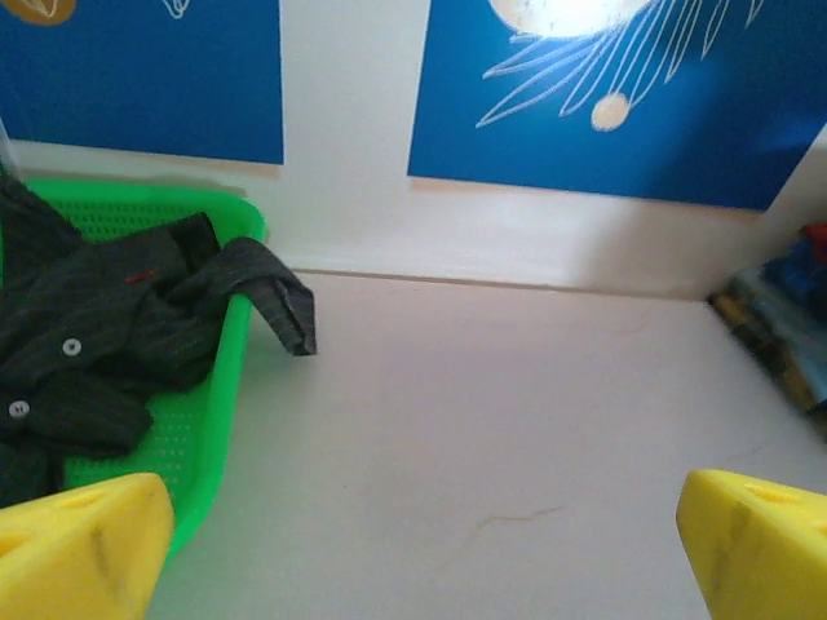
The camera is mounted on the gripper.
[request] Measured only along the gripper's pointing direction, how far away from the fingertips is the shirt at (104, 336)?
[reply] 0.294 meters in the pointing direction.
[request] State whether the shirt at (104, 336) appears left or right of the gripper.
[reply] For the shirt at (104, 336), it's left.
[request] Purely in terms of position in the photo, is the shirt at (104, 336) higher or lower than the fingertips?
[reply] In the photo, the shirt at (104, 336) appears higher than the fingertips.
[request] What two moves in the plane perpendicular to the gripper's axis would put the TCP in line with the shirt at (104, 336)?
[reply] It's 0.259 meters left and 0.128 meters down.
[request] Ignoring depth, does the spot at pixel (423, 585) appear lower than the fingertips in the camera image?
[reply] Yes.
